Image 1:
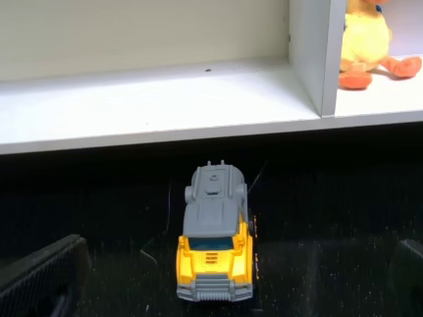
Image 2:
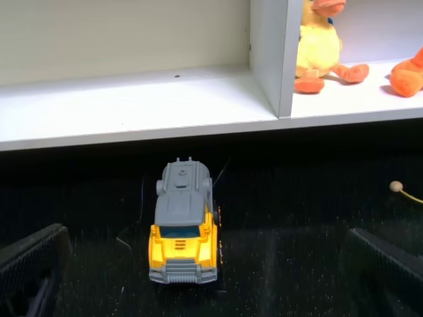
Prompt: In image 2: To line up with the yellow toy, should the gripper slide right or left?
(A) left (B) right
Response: (B)

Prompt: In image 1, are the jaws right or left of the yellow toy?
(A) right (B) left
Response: (B)

